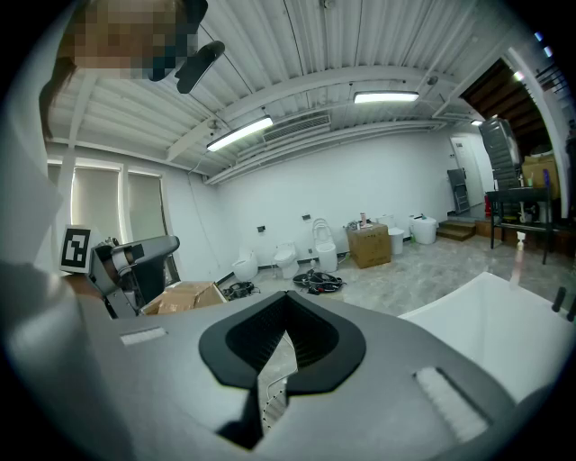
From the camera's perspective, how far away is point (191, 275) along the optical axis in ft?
7.486

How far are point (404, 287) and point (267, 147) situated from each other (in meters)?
3.186

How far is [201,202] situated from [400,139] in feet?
16.334

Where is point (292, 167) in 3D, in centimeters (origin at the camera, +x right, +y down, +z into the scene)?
(9.3, -132.5, 298.2)

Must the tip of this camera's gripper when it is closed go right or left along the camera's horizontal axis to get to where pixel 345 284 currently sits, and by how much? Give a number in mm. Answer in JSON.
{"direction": "right", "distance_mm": 826}

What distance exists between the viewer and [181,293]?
1.056 m

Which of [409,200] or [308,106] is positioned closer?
[308,106]

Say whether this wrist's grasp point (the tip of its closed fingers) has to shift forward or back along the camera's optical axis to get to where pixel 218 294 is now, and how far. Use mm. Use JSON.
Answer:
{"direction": "forward", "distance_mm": 1094}

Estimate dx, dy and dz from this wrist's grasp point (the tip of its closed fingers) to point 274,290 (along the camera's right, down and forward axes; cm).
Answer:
(-21.3, 105.9, 204.2)

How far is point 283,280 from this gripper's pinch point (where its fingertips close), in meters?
2.561

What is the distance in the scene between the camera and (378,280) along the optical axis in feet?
5.191

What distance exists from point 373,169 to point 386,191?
21.99 inches

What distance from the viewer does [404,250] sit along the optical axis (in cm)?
211.7

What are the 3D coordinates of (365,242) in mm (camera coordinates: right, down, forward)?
(1264, 295, 2017)

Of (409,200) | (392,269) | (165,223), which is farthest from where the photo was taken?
(409,200)

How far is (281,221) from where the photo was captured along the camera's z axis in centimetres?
314.4

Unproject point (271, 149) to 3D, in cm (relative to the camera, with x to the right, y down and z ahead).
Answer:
(-34.0, -152.6, 255.9)

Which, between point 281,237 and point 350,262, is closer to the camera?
point 350,262

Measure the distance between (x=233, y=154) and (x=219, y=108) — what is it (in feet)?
4.419

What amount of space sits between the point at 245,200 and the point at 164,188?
183.8cm

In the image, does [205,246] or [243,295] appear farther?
[205,246]

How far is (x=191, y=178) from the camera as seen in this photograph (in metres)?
2.709

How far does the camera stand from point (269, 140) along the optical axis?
2.300 metres

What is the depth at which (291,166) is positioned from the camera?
298.6 centimetres

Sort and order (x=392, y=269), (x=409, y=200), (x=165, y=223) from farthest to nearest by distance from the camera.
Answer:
(x=409, y=200) > (x=165, y=223) > (x=392, y=269)

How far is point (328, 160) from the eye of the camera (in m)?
2.786

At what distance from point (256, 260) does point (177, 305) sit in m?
2.259
